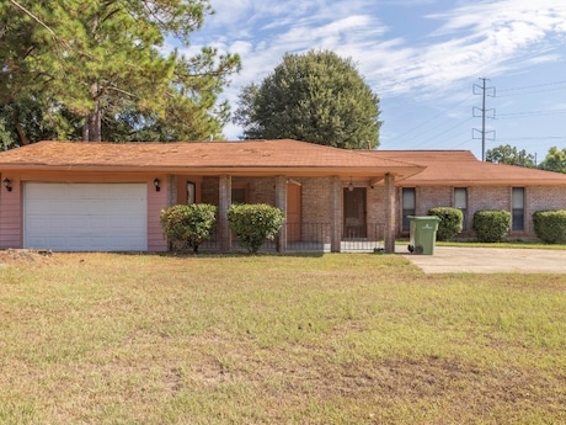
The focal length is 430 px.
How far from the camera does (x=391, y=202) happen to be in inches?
490

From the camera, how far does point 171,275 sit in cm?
871

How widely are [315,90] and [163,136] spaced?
971 centimetres

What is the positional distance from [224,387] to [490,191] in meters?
17.5

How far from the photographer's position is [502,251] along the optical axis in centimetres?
1311

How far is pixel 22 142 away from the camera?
22.7 metres

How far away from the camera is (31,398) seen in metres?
3.49

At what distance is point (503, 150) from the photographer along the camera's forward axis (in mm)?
66388

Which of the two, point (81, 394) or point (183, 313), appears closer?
point (81, 394)

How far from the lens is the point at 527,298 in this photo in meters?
6.27

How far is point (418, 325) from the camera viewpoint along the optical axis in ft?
16.7

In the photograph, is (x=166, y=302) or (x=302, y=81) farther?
(x=302, y=81)

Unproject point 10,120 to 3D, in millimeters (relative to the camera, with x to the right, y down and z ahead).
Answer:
(-12942, -4415, 21820)

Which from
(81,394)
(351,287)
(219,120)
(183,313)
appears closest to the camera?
(81,394)

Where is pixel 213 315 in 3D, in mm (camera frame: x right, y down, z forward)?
(-894, 1354, 5696)

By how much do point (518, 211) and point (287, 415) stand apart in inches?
719

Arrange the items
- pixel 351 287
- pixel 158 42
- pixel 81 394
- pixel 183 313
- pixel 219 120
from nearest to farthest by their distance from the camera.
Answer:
pixel 81 394 → pixel 183 313 → pixel 351 287 → pixel 158 42 → pixel 219 120

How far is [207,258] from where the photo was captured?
11404mm

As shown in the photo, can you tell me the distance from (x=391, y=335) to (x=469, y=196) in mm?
15176

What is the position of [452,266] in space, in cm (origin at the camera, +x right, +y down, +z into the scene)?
(402, 129, 978)

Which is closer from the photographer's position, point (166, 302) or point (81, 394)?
point (81, 394)

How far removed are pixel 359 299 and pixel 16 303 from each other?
4.87 meters

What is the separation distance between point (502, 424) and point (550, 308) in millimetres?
3616
